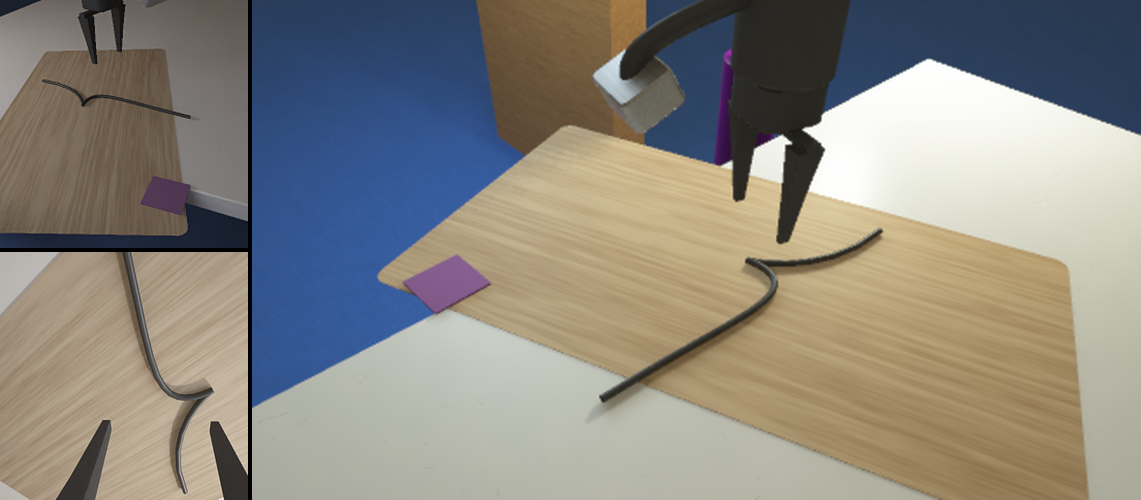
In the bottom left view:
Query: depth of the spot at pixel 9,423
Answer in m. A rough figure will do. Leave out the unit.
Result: 0.28
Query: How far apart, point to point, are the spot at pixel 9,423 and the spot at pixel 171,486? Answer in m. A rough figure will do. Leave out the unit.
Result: 0.20
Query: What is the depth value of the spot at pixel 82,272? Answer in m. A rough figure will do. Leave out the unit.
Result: 0.19
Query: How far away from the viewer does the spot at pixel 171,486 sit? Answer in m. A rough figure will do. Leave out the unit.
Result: 0.30
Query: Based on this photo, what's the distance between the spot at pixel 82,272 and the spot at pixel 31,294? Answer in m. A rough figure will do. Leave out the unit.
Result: 0.05
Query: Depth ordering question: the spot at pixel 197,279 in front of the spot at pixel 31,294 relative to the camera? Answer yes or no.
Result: Yes
